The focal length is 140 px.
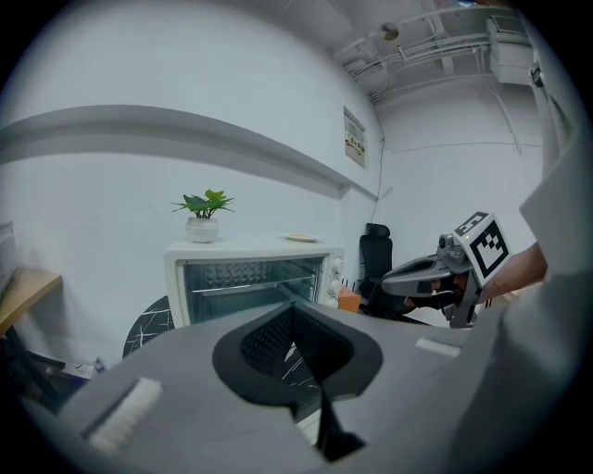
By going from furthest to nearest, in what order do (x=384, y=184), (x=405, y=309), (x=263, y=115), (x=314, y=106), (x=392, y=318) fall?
(x=384, y=184) > (x=392, y=318) > (x=405, y=309) > (x=314, y=106) > (x=263, y=115)

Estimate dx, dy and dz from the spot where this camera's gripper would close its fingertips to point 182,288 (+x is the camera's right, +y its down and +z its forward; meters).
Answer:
(-0.182, 0.034, 0.071)

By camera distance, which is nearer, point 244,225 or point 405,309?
point 244,225

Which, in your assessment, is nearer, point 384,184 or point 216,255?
point 216,255

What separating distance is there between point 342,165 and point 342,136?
0.275m

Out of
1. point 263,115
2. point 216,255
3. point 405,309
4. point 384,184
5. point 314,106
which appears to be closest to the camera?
point 216,255

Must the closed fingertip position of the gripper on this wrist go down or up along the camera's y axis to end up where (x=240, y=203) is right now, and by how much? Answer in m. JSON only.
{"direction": "up", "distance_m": 0.221}

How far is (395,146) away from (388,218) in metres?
0.977

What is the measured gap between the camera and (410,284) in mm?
152

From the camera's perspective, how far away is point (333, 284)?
0.369 meters

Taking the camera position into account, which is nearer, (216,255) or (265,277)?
(216,255)

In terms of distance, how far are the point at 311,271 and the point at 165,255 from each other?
13.47 inches

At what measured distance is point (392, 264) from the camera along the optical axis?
1.468m

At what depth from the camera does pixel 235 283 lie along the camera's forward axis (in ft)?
1.536

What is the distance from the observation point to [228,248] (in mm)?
221

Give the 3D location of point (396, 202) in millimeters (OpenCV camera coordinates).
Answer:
(1260, -383, 1450)

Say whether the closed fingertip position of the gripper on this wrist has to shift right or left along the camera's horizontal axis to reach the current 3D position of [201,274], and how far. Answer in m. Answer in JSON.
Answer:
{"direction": "left", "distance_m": 0.303}

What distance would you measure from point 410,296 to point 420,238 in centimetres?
164.8

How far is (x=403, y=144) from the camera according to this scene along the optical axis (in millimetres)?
1322

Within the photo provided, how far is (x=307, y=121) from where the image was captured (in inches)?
30.12

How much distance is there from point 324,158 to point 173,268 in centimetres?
100.1

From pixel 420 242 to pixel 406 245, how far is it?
164 millimetres

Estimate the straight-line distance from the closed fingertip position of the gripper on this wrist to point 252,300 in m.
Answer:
0.367

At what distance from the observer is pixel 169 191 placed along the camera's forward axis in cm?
50.9

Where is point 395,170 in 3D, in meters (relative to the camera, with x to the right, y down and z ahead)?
(1.293, -0.794, 1.439)

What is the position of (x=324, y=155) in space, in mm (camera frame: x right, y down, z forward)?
(225, -548, 883)

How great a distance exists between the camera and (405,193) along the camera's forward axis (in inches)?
53.56
